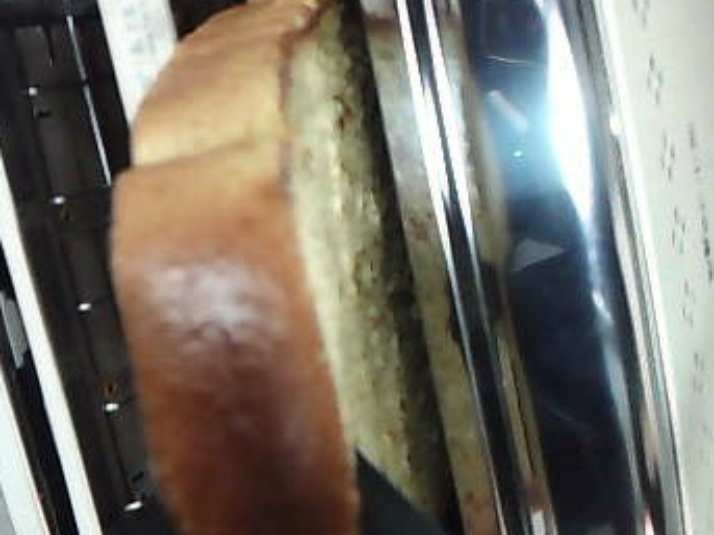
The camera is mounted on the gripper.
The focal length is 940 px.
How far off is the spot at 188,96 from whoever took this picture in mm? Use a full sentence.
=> The spot at 188,96 lies at roughly 93 mm from the camera.
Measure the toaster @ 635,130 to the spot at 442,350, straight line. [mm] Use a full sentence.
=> As the crow flies, the toaster @ 635,130 to the spot at 442,350 is 46 mm.
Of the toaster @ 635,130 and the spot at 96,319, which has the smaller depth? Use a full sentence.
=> Of the toaster @ 635,130 and the spot at 96,319, nearest the camera position is the toaster @ 635,130.
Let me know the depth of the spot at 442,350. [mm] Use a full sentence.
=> Looking through the camera, the spot at 442,350 is about 155 mm away.
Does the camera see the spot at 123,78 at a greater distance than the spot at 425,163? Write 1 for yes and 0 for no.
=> 1
